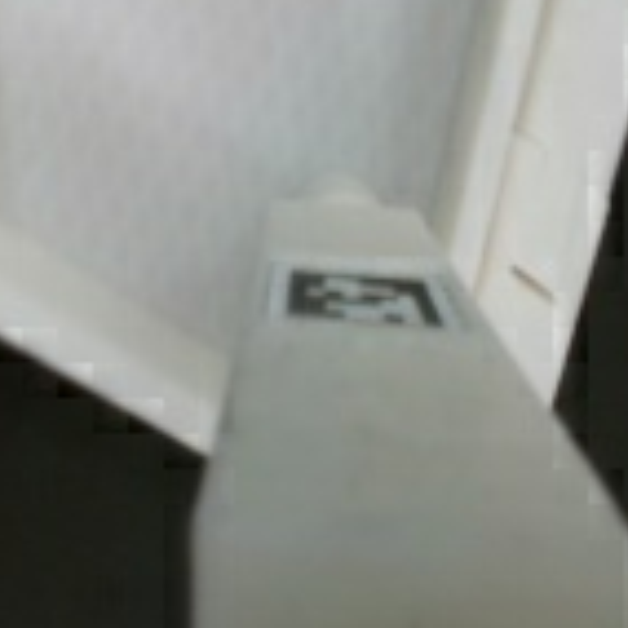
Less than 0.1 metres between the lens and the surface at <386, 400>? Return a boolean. True
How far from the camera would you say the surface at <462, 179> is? ~0.152 metres
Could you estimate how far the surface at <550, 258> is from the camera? ~0.150 metres
